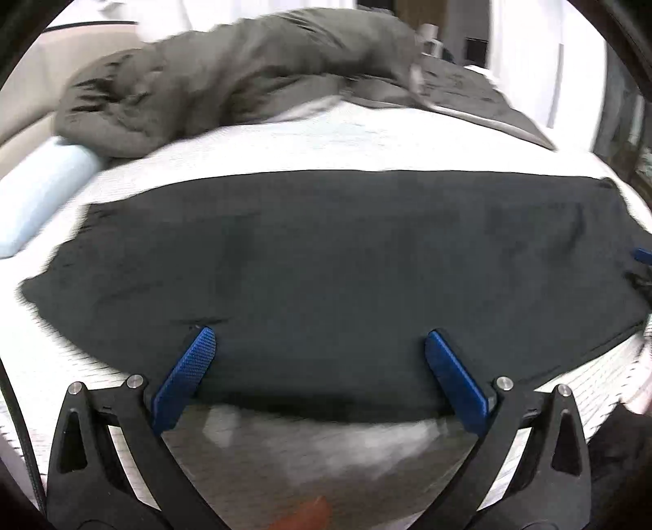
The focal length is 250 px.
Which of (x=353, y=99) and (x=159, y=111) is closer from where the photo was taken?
(x=159, y=111)

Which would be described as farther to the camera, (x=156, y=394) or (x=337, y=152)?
(x=337, y=152)

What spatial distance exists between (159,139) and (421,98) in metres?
0.733

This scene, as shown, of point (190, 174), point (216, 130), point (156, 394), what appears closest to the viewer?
point (156, 394)

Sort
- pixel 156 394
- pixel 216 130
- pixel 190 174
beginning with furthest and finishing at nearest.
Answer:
1. pixel 216 130
2. pixel 190 174
3. pixel 156 394

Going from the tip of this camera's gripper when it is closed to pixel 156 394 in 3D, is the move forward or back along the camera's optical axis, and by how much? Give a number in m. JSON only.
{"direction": "back", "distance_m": 0.068}

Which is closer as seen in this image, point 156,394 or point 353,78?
point 156,394

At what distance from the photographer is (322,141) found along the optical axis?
41.5 centimetres

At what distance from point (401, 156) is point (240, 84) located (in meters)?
0.392

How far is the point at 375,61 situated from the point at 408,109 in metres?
0.197

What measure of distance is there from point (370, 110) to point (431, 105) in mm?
212

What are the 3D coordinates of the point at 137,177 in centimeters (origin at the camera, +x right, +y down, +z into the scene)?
(-35.1, -17.2, 35.8)

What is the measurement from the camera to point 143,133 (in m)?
0.413

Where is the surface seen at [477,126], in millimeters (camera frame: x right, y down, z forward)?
(465, -418, 551)

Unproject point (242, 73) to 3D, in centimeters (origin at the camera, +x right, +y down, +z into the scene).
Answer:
(-17.9, -43.9, 41.9)

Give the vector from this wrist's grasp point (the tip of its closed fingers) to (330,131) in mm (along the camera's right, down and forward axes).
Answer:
(18, -313, 329)

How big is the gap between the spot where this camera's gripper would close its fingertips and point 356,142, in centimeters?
38.7

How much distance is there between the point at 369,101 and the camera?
0.594m

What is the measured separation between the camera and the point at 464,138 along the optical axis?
18.08 inches

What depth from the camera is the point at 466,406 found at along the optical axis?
68 millimetres

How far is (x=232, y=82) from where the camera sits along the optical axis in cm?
42.2

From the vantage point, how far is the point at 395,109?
60.9 cm

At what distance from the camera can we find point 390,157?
36.2cm

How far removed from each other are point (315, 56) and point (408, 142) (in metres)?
0.387

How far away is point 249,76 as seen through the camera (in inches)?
16.85

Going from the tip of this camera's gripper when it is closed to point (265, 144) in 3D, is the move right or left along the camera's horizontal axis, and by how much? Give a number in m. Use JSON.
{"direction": "left", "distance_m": 0.102}

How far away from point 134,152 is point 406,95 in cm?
77.0
